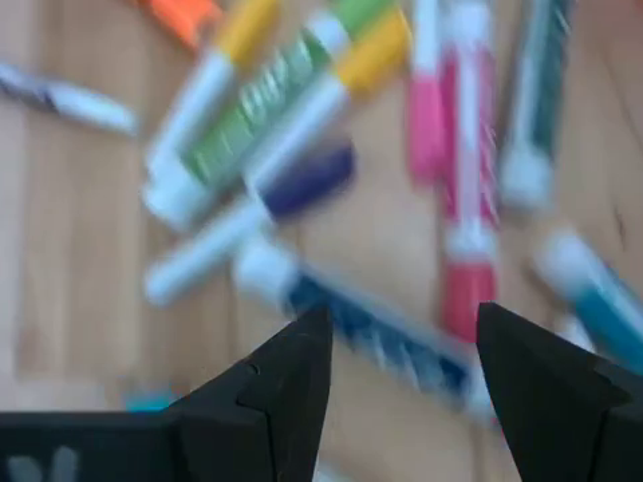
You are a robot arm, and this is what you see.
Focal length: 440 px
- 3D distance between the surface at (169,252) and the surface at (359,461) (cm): 10
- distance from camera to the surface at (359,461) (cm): 14
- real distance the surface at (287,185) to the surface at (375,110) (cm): 5
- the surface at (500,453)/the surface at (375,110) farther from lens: surface at (375,110)
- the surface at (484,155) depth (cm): 14
